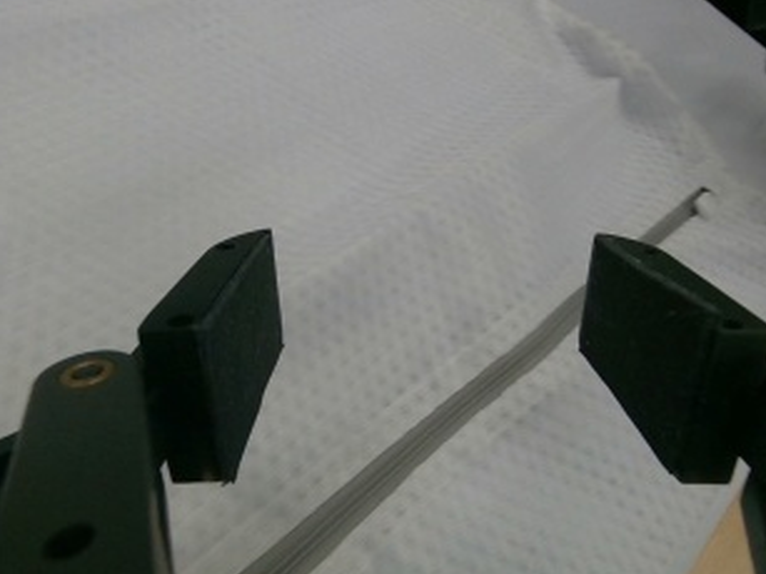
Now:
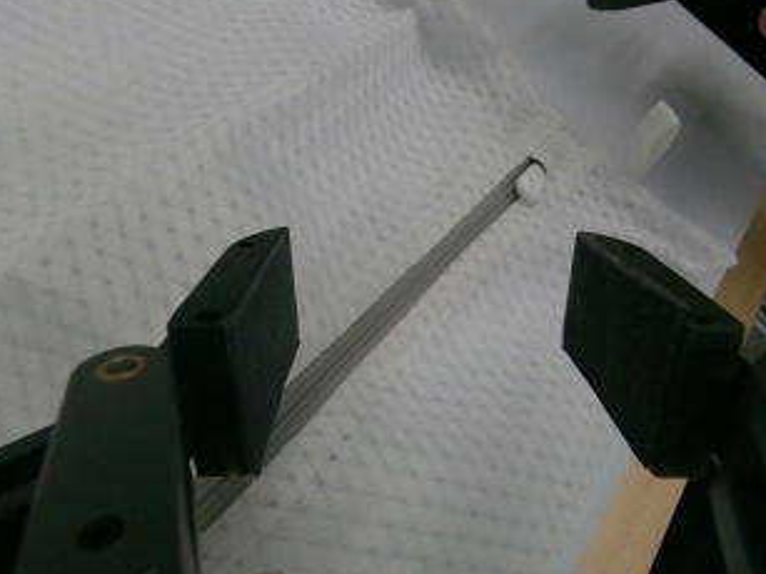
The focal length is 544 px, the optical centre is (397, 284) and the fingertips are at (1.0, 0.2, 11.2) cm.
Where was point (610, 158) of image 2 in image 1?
[764, 193]
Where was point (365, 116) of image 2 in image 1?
[579, 155]
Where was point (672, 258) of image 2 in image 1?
out of view
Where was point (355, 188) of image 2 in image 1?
[572, 206]
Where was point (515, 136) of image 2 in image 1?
[691, 171]
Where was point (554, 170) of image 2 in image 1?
[720, 197]
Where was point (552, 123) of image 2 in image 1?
[718, 165]
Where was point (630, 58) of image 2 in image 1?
out of view
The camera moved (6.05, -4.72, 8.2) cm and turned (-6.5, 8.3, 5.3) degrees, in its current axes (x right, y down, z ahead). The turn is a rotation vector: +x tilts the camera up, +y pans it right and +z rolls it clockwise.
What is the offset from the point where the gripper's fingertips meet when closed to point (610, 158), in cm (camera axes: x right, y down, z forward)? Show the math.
Match in image 1: (764, 193)
Lens distortion: small
With the camera's turn undone = (764, 193) rotated by (6.5, -8.3, -5.3) degrees = (655, 110)
Shift in y = 110 − 158 = -48 px
Pixels from centre = 110 − 284 = -174 px
Depth = (focal length × move down − pixels from centre × move ahead) / shift = (544 × (-4.72) − (-174) × 8.2) / (-48) = (-2567.68 − (-1426.8)) / (-48) = -1140.88 / (-48) = 23.8 cm
Right of the camera = (x − centre x) × depth / focal length = (610 − 397) × 23.8 / 544 = 9.3 cm
Down from the camera = (y − centre y) × depth / focal length = (158 − 284) × 23.8 / 544 = -5.5 cm
Offset = (right, down, depth) − fingertips = (9.3, -5.5, 23.8) − (1.0, 0.2, 11.2) = (8.3, -5.7, 12.6) cm
Between the fingers? no
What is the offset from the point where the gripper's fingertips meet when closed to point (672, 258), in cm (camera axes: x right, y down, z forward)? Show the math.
Match in image 1: out of view, so can't triangulate
Depth by eye ≈ 21.4 cm
Right of the camera = (x − centre x) × depth / focal length = (672 − 397) × 21.4 / 544 = 10.8 cm
Down from the camera = (y − centre y) × depth / focal length = (258 − 284) × 21.4 / 544 = -1.0 cm
Offset = (right, down, depth) − fingertips = (10.8, -1.0, 21.4) − (1.0, 0.2, 11.2) = (9.8, -1.2, 10.2) cm
Between the fingers? no
